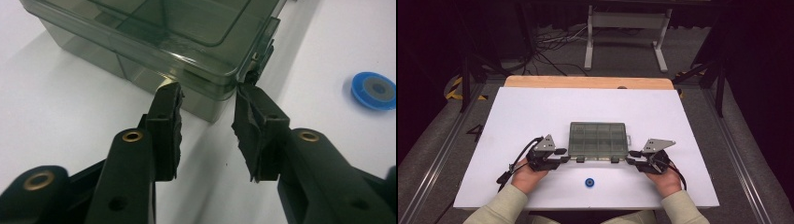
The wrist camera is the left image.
(1) What's the range from the camera to pixel (28,159)? Reply in plain English.
Solution: About 12.0 cm from the camera.
(2) Looking at this photo, what's the depth of the blue disc at (377,90)? Reply in plain English.
Solution: I'd estimate 14.1 cm.
(3) Camera-wise, pixel (143,25) or pixel (322,89), which is closer? Reply in plain English.
Solution: Should be pixel (143,25).
(4) Tell me the distance between the camera and pixel (90,115). Reply in plain English.
Solution: Pixel (90,115) sits about 13.4 cm away.
(5) Distance of pixel (142,157) from the lens? Reply in plain English.
Solution: The camera is 6.0 cm from pixel (142,157).
(6) Between pixel (322,89) and the blue disc at (377,90), what's the distance? Reply in plain English.
Solution: Looks like 3.1 cm.
(7) So how far away from us is pixel (7,65) in this picture? Reply in plain English.
Solution: Close to 15.1 cm.
(8) What's the length of the vector from pixel (142,157) to pixel (270,111)? Reply in plain English.
Solution: Looks like 4.5 cm.
